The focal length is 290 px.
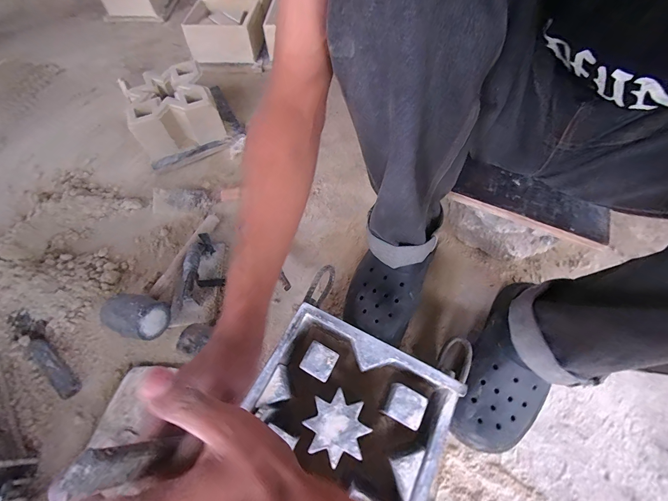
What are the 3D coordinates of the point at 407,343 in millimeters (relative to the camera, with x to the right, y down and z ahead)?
(128, 161, 506)

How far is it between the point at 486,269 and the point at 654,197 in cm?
27.3

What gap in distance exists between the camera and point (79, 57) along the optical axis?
1.04m

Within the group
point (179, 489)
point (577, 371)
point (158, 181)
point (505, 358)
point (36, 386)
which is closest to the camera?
point (179, 489)

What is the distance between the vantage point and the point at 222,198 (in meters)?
0.67

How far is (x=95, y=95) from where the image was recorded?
0.91m

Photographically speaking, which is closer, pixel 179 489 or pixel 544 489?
pixel 179 489

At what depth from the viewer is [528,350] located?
0.34 metres

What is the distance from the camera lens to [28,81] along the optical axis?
3.041 feet

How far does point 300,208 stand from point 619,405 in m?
0.56

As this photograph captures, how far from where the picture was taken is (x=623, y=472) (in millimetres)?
409

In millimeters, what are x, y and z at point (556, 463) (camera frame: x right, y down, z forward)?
(320, 306, 419)

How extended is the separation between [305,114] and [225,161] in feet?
1.78

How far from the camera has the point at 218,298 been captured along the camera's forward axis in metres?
0.57

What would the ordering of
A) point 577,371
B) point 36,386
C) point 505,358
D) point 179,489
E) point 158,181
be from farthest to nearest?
point 158,181 > point 36,386 > point 505,358 > point 577,371 > point 179,489

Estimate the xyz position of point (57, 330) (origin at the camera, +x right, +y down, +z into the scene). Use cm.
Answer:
(-50.9, 14.7, 53.8)

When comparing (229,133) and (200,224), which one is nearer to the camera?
(200,224)

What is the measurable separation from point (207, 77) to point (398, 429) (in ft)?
3.35

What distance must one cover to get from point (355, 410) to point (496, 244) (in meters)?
0.39

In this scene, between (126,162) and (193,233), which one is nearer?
(193,233)

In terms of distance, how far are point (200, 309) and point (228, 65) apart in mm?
800

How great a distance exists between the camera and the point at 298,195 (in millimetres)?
307

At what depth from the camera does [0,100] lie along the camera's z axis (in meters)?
0.88
